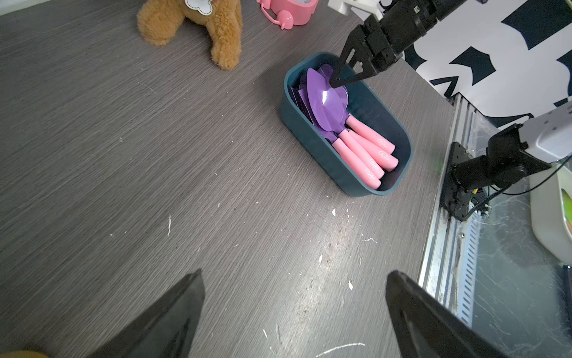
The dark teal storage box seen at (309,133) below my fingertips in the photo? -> No.
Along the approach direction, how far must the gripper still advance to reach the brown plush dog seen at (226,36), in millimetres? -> Roughly 319 mm ahead of the tips.
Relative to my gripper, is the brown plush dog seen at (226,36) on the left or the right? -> Left, as far as I can tell.
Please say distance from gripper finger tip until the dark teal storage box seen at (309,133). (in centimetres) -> About 24.8 cm straight-line.
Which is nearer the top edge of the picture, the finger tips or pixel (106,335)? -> The finger tips are closer to the top edge than pixel (106,335).
